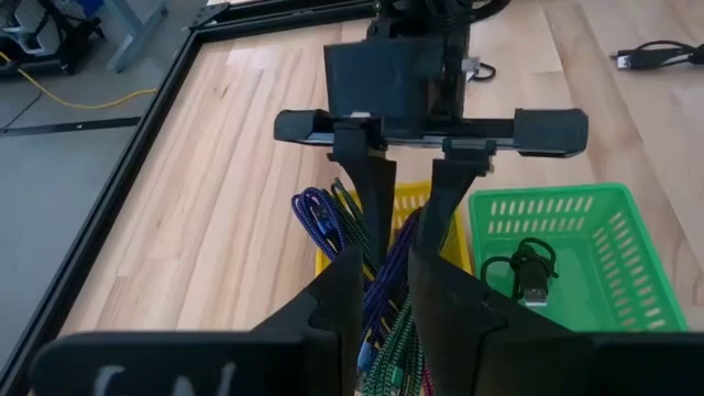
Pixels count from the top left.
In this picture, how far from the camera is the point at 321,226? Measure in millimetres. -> 273 mm
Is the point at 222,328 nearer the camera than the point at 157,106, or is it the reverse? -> the point at 222,328
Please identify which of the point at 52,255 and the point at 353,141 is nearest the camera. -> the point at 353,141
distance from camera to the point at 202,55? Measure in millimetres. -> 579 mm
